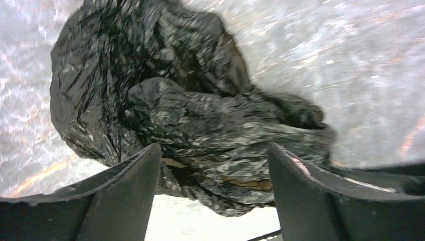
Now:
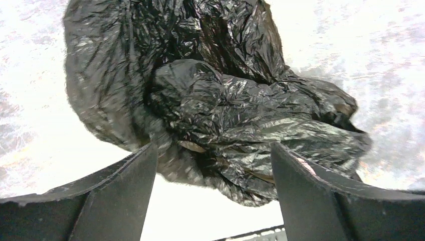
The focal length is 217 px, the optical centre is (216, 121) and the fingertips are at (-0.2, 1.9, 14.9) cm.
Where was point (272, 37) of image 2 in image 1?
[239, 61]
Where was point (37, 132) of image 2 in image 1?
[36, 165]
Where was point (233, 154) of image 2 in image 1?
[208, 164]
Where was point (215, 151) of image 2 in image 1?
[192, 164]
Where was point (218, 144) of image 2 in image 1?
[193, 156]
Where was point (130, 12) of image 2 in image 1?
[108, 45]
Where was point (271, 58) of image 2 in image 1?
[240, 79]
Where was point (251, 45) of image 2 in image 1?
[220, 69]
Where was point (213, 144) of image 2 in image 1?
[189, 157]
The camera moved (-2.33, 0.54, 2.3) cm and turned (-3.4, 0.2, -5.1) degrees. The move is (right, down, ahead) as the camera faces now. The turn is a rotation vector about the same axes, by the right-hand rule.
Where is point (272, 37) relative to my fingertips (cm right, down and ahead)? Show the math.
Same point in image 1: (239, 61)
Lens distortion: small
With the camera's turn undone = (239, 61) rotated by (3.4, -0.2, 5.1) degrees = (245, 49)
Parallax in x = 245 - 272 = -27 px
Pixels from centre = 245 - 216 = 29 px
Depth = (focal length * move right - pixels from centre * move ahead) / parallax = (217 * (-2.33) - 29 * 2.3) / (-27) = (-505.61 - 66.7) / (-27) = -572.31 / (-27) = 21.2 cm
Right of the camera = (x - centre x) * depth / focal length = (272 - 216) * 21.2 / 217 = 5.5 cm
Down from the camera = (y - centre y) * depth / focal length = (37 - 121) * 21.2 / 217 = -8.2 cm
Offset = (right, down, depth) - fingertips = (5.5, -8.2, 21.2) - (-0.2, 1.9, 14.9) = (5.7, -10.1, 6.3) cm
Is that point where the fingertips would close? no
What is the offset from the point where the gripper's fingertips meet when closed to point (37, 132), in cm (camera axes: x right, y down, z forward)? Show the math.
Same point in image 1: (36, 165)
Lens distortion: small
With the camera's turn undone = (36, 165) rotated by (3.4, -0.2, 5.1) degrees = (34, 136)
Parallax in y = 136 - 132 = 4 px, too small to triangulate
Depth by eye ~ 20.5 cm
Right of the camera ~ -17.1 cm
Down from the camera ~ 1.1 cm
Offset = (right, down, depth) - fingertips = (-17.1, 1.1, 20.5) - (-0.2, 1.9, 14.9) = (-16.9, -0.8, 5.6) cm
Is that point where the fingertips would close? no
